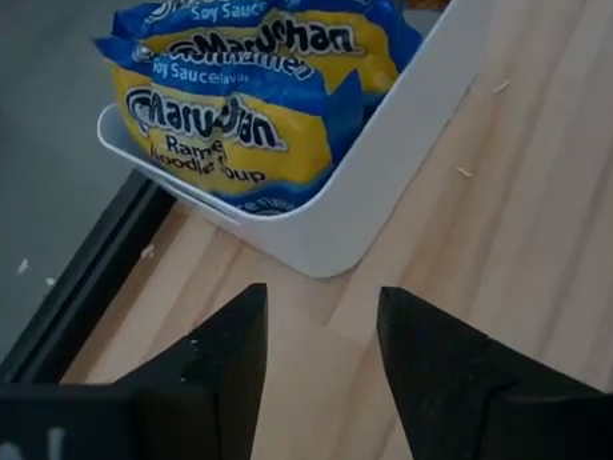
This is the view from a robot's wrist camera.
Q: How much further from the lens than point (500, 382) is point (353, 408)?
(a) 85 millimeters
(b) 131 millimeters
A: b
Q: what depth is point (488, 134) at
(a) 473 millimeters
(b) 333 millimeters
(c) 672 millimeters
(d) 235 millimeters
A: d
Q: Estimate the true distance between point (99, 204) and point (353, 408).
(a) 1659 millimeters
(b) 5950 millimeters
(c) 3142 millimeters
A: a
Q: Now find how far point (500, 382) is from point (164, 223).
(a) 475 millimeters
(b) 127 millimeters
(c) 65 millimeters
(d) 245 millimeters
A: d
